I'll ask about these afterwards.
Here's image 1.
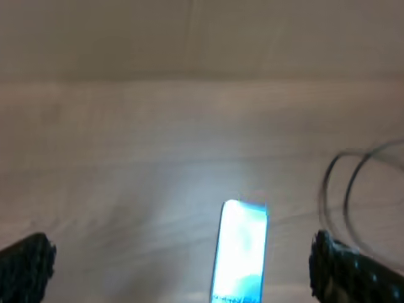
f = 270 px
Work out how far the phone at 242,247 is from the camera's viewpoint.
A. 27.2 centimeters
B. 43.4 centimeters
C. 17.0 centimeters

B. 43.4 centimeters

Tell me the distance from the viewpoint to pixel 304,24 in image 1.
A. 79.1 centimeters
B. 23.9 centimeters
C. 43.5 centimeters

C. 43.5 centimeters

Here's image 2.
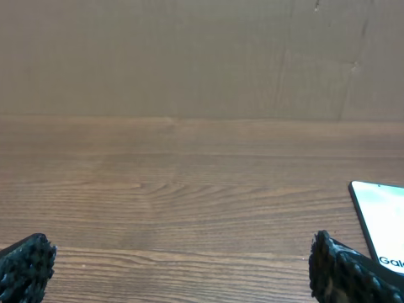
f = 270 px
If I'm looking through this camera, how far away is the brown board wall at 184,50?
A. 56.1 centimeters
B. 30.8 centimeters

A. 56.1 centimeters

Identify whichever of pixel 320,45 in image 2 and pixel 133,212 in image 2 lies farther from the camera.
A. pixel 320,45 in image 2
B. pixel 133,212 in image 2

A. pixel 320,45 in image 2

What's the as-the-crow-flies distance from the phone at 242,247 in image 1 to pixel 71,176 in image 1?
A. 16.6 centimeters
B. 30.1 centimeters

B. 30.1 centimeters

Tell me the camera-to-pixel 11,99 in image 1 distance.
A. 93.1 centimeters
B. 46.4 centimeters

B. 46.4 centimeters

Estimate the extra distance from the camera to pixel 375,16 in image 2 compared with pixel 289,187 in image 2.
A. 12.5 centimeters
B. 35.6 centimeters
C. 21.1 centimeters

A. 12.5 centimeters

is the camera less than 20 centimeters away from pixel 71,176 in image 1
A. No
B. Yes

A. No

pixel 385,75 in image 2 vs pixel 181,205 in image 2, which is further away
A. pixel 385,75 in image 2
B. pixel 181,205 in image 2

A. pixel 385,75 in image 2

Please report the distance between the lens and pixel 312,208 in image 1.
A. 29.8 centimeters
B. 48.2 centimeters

B. 48.2 centimeters

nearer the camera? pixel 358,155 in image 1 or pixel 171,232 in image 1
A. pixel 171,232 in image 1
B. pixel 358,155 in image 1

A. pixel 171,232 in image 1

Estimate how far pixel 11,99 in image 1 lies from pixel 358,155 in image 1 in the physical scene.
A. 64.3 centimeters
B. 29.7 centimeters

A. 64.3 centimeters

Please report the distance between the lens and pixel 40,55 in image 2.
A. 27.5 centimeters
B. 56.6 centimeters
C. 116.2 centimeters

B. 56.6 centimeters

